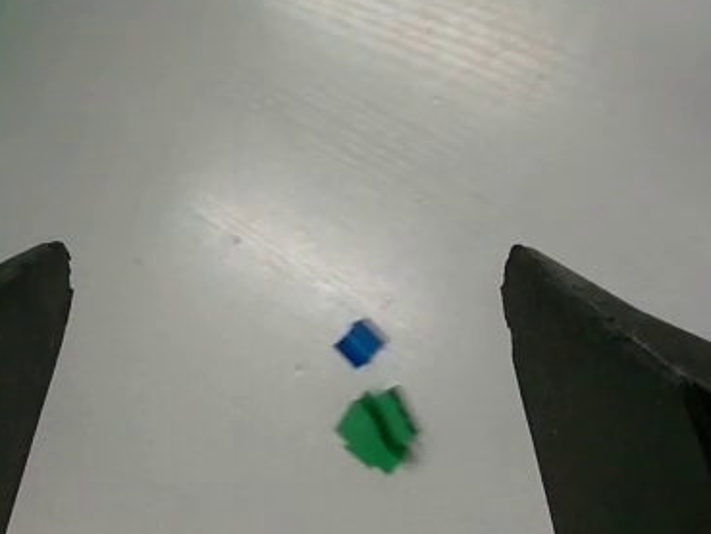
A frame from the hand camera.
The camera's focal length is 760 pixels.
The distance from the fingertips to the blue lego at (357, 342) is 0.215 m.
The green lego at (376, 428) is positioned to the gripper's right.
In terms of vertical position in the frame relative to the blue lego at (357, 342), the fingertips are further up.
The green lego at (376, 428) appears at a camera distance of 0.342 m.
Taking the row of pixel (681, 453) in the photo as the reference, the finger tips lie above it.
